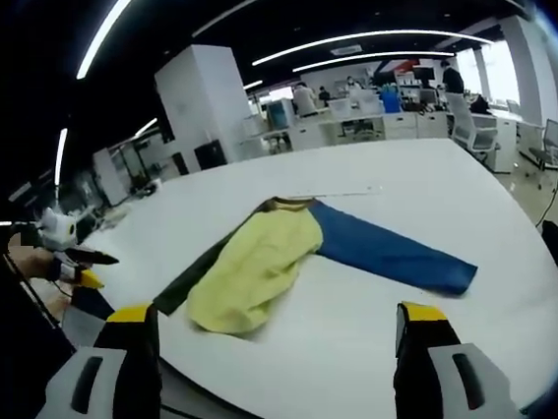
measured depth of the garment seen at (290, 259): 0.388 m
deeper of point (211, 165) and the bright blue sleeve seen at (389, 257): Point (211, 165)
less depth (the plain white table seen at (359, 347) vs point (155, 157)): The plain white table seen at (359, 347)
point (331, 182) camera distance: 0.692 m
straight-line distance point (181, 332) to the bright blue sleeve seen at (389, 257): 0.405 m
range to point (103, 173): 4.567 m
sensor-to-point (181, 332) distance: 0.304 m
point (387, 75) distance from viewpoint: 4.333 m
